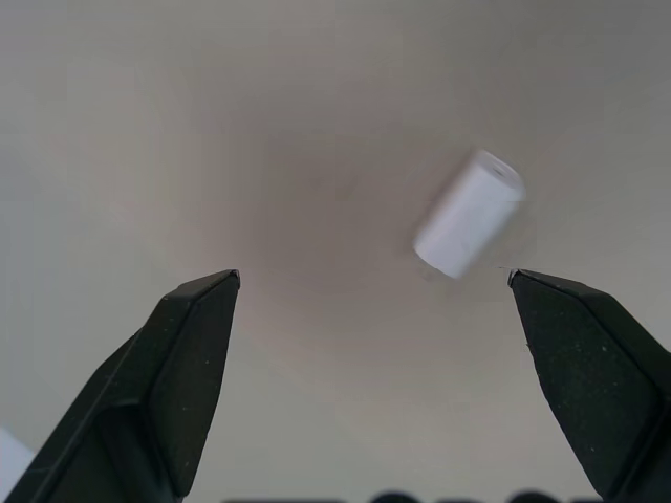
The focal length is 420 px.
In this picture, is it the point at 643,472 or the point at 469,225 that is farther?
the point at 469,225

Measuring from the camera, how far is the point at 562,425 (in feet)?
0.266

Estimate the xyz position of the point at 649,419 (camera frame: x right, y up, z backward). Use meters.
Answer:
(0.046, -0.025, -0.061)

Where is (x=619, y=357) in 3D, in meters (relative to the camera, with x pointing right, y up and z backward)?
(0.045, -0.017, -0.066)

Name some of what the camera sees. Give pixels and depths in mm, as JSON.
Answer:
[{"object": "charger", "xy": [467, 214], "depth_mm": 154}]

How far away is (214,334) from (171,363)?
21 mm

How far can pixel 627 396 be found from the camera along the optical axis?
64 millimetres

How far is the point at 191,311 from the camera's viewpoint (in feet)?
0.236

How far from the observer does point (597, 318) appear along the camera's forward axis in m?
0.072

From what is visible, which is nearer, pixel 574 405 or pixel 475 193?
pixel 574 405

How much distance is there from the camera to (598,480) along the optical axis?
71 millimetres

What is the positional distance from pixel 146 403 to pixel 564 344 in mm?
75

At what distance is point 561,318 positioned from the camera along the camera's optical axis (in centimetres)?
8.1

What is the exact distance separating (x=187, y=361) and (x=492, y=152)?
0.472ft

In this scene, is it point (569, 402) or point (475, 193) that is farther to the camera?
point (475, 193)

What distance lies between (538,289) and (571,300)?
0.040 feet

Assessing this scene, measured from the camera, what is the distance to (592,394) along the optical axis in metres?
0.072

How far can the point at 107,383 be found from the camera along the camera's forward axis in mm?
60
